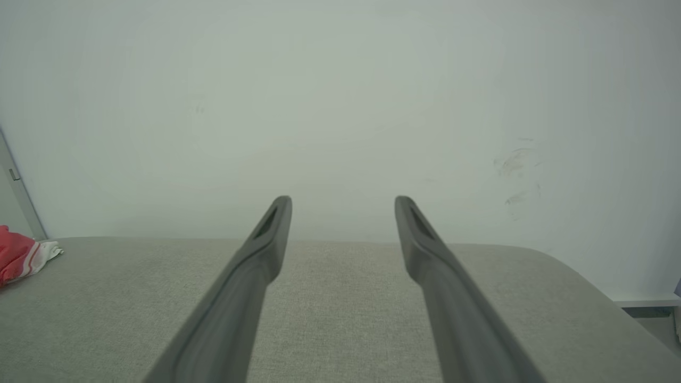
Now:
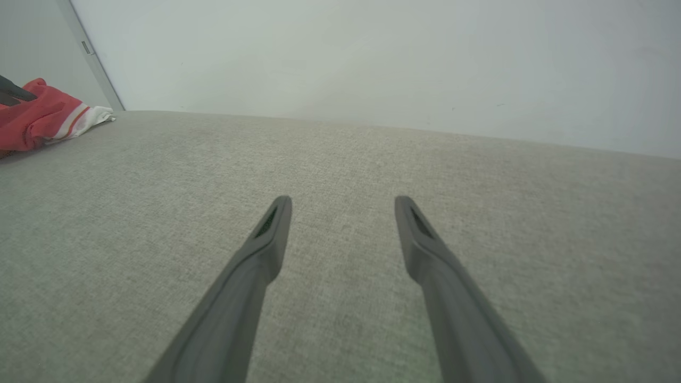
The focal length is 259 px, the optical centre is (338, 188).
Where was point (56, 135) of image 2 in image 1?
[21, 275]
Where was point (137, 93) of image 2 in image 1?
[62, 213]
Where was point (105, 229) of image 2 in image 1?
[108, 341]
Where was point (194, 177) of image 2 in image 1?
[158, 299]
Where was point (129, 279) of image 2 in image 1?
[137, 364]
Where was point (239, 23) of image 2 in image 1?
[173, 165]
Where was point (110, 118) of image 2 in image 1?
[60, 252]
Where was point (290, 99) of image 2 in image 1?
[215, 216]
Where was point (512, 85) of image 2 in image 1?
[364, 202]
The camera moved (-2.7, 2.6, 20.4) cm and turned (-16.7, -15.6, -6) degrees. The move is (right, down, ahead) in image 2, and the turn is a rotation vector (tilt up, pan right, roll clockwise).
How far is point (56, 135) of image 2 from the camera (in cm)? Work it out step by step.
In image 1: (21, 275)
Lens distortion: too large to triangulate
Estimated depth ~ 31.4 cm
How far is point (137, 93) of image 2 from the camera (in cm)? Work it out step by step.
In image 1: (62, 213)
Lens distortion: too large to triangulate
Estimated depth ~ 74.1 cm
